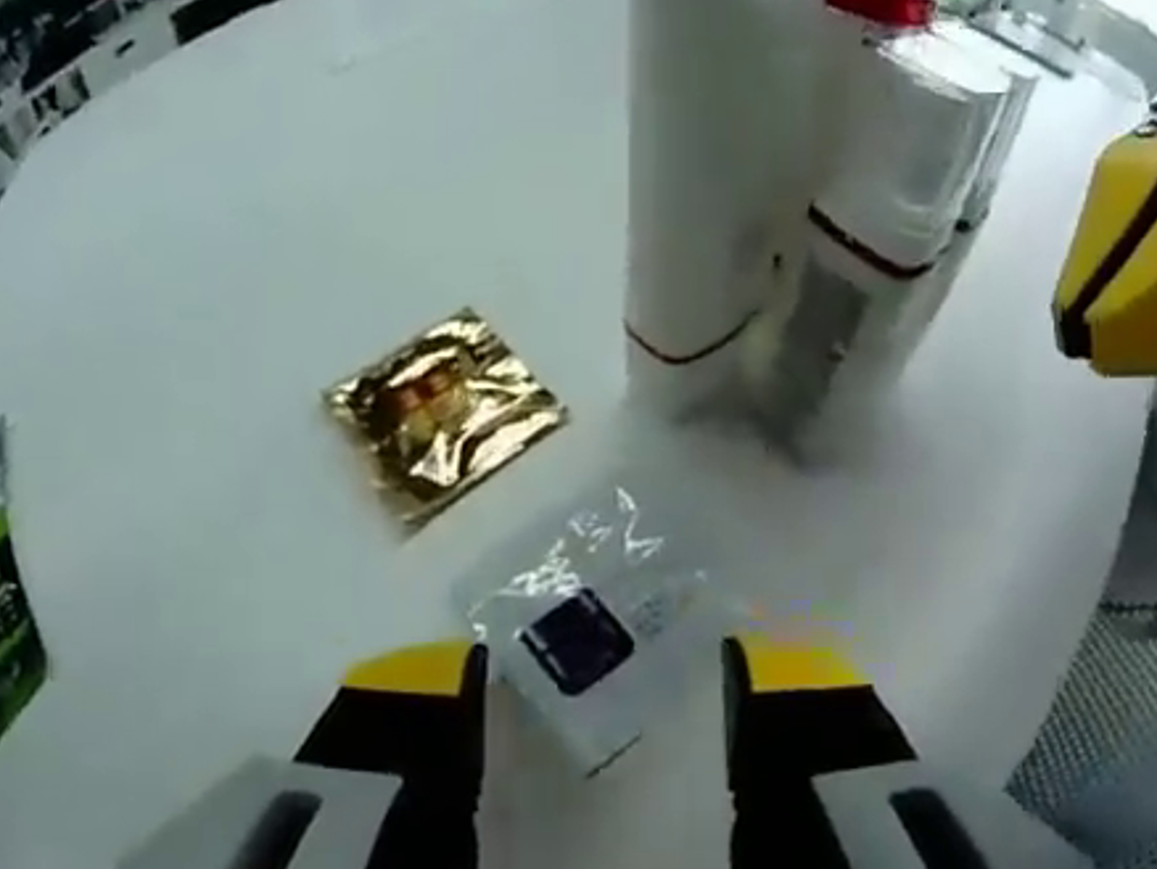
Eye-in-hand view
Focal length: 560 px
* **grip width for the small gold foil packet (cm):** 6.0
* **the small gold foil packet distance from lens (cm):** 17.6
